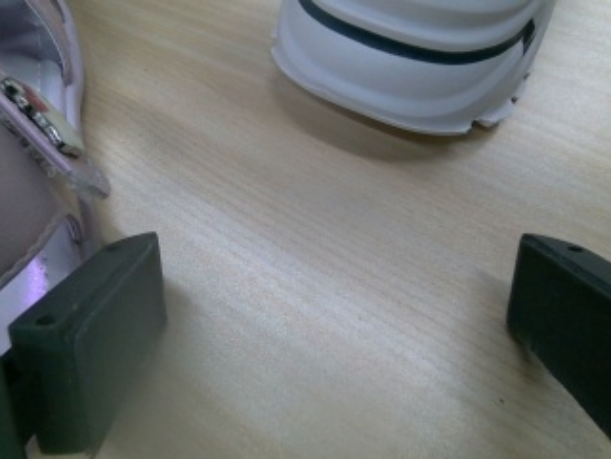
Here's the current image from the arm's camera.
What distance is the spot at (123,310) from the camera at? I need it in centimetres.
7.1

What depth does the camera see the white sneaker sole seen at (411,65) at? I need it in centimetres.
10.3

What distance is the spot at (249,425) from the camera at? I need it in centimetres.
9.0

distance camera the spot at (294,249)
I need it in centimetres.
10.9

